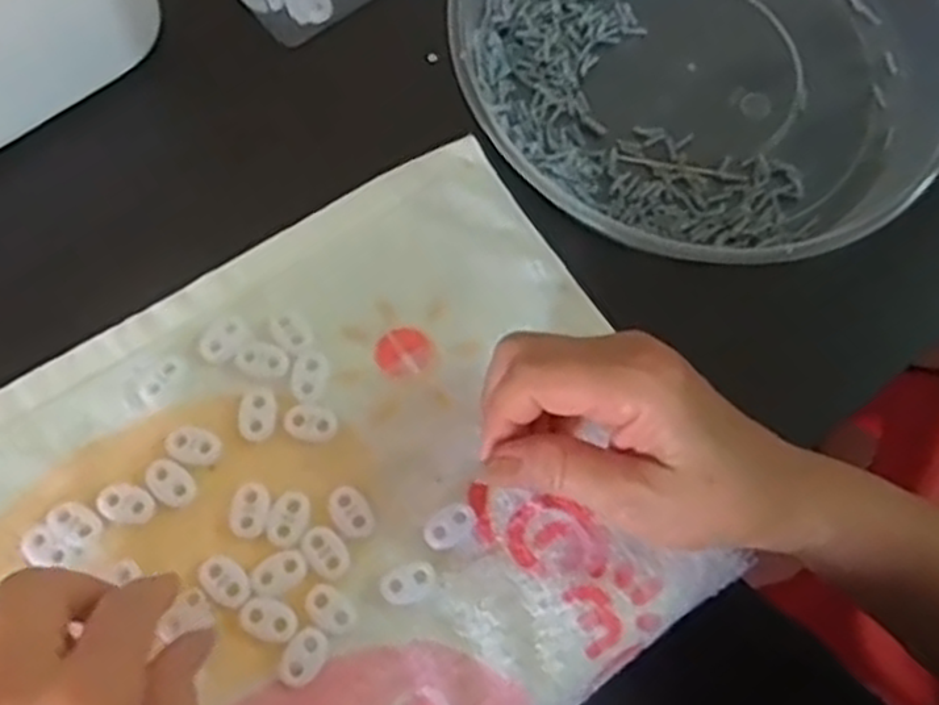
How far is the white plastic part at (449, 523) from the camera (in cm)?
37.2
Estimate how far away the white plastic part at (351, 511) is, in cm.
37.0
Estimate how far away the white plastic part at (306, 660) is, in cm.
35.2
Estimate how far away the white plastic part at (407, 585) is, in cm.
36.4
